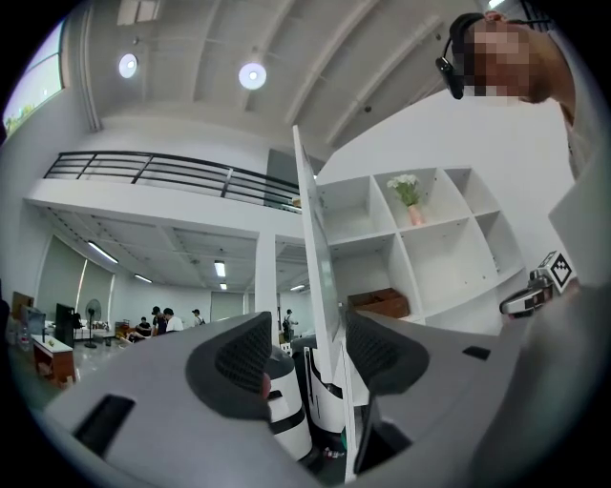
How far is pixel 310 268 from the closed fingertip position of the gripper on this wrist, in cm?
10.1

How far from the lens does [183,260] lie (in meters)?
2.55

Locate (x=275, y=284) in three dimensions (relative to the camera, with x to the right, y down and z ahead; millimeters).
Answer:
(-384, 535, 1715)

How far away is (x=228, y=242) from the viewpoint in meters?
2.47

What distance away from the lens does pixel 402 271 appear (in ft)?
1.55

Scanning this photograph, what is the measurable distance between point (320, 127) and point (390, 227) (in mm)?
4938

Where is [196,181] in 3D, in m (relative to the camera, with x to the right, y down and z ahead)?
(-1.759, -0.957, 1.872)

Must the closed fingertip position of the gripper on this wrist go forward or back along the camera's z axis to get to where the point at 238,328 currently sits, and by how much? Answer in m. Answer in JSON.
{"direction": "back", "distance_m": 0.045}

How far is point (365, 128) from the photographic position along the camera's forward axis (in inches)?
145.97

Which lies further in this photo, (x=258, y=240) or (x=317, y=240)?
(x=258, y=240)

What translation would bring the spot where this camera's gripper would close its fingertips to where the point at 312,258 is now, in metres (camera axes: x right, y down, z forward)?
(0.001, -0.027, 0.103)

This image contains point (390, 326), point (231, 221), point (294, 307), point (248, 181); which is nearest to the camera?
point (390, 326)

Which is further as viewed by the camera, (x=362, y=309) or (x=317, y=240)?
(x=362, y=309)

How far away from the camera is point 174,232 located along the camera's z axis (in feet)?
6.31

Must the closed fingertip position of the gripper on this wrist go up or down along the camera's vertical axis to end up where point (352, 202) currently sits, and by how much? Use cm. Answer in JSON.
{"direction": "up", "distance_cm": 27.7}

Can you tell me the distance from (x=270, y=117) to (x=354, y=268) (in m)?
4.86

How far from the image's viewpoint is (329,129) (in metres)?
3.95

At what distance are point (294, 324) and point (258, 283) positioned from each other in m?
4.21

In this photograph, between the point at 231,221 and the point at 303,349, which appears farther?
the point at 231,221

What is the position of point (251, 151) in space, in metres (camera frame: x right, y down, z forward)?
(-1.235, -2.037, 2.816)

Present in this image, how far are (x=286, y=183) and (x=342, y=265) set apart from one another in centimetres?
256.2

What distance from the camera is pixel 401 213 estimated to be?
29.72 inches

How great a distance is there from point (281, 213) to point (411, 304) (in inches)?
78.82

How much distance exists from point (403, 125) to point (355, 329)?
1924 mm

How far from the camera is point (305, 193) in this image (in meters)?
0.27

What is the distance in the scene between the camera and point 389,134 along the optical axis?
1277 millimetres

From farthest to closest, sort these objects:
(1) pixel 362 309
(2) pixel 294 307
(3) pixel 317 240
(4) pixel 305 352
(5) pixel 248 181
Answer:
(2) pixel 294 307
(5) pixel 248 181
(4) pixel 305 352
(1) pixel 362 309
(3) pixel 317 240
